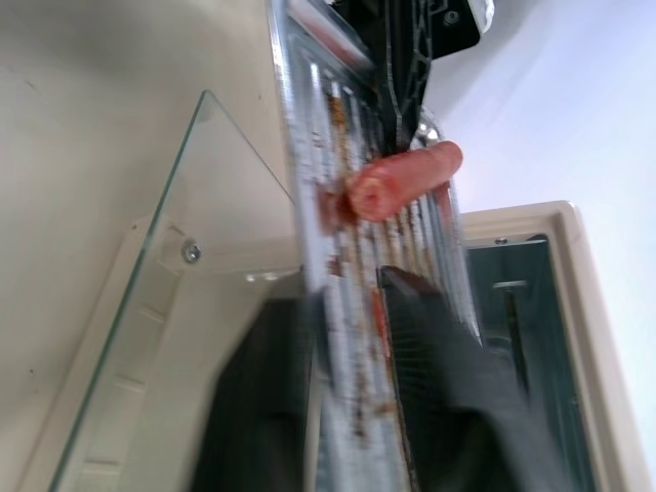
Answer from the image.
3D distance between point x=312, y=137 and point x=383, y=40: 51 millimetres.
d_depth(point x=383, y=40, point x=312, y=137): 25 millimetres.
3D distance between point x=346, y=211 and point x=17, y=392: 143 millimetres.
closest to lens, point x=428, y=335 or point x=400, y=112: Point x=428, y=335.
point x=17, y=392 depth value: 151 millimetres.
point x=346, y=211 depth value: 110 millimetres.
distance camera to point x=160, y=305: 219 millimetres.
